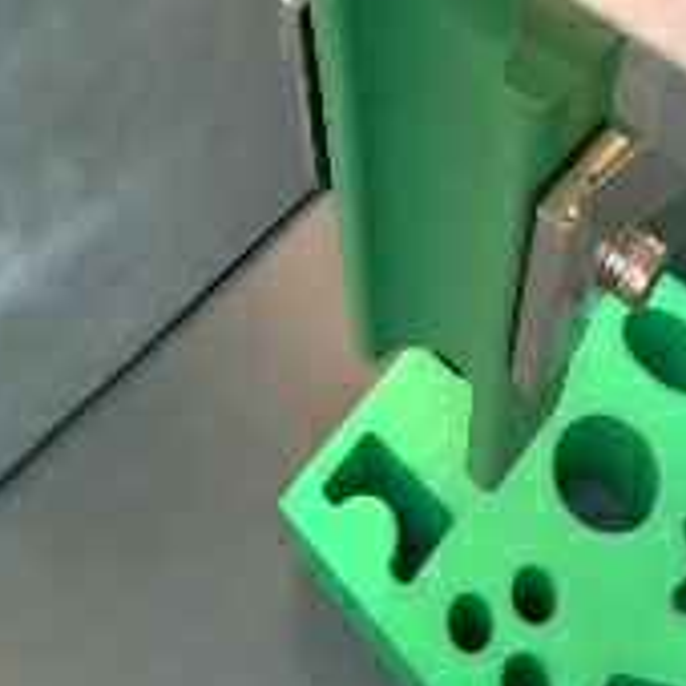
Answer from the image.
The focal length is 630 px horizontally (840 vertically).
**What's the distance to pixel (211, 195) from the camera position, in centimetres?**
about 47.6 cm

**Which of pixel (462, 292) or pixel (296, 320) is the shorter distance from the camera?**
pixel (462, 292)

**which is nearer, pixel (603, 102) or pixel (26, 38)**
pixel (603, 102)

